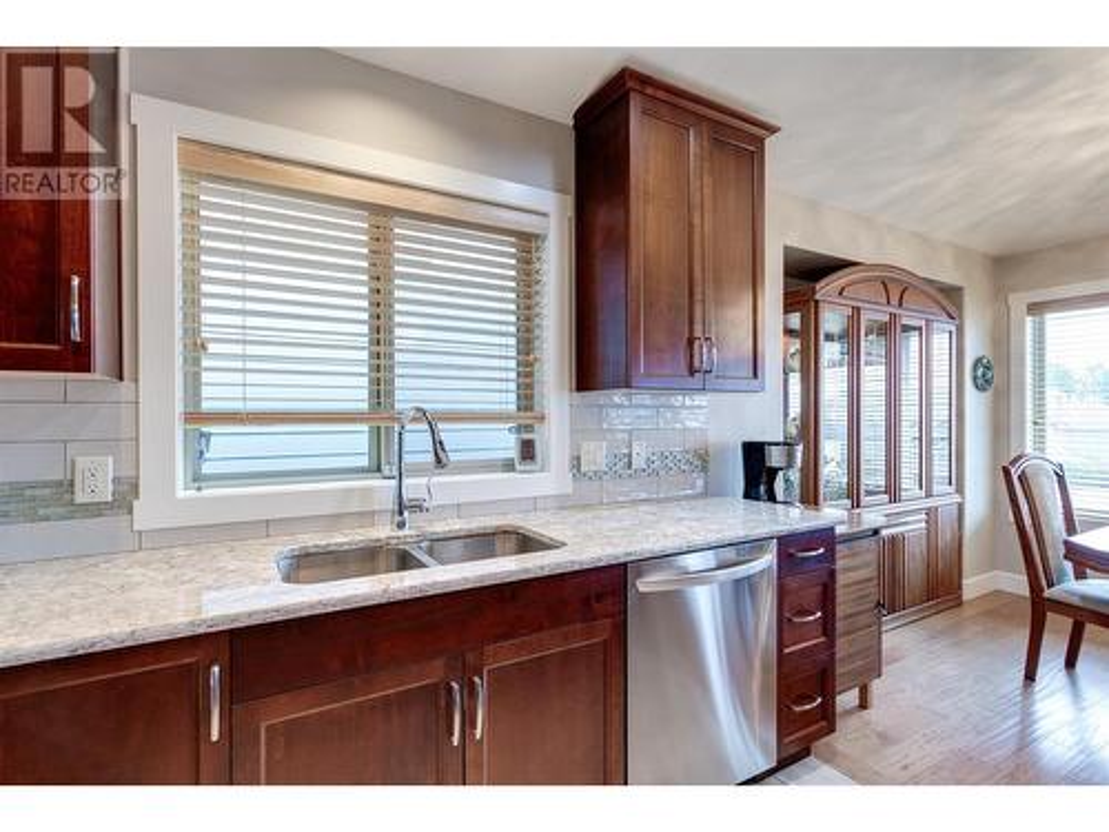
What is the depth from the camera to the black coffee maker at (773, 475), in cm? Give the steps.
Edges: (771, 440), (771, 502)
Physical size across the view ≈ 27.8 cm
Size in the image = 502 - 440 = 62 px
Focal length ≈ 550 px
Distance = focal length · physical size / size in the image = 550 · 27.8 / 62 = 246.6 cm
